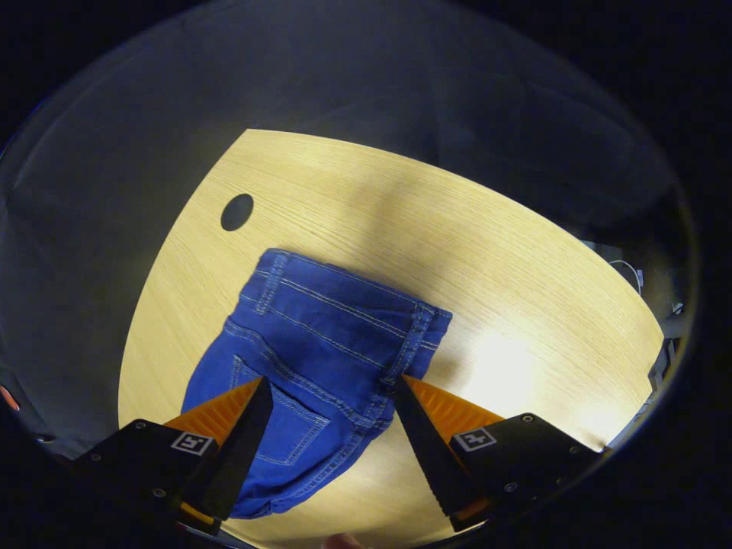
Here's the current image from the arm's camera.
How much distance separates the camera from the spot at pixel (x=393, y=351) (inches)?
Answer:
~6.3 inches
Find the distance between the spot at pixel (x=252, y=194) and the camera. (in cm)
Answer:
~26.0 centimetres
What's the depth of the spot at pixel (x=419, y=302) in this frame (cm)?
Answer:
~16.5 centimetres
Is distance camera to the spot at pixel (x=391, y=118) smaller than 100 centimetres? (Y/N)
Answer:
Y
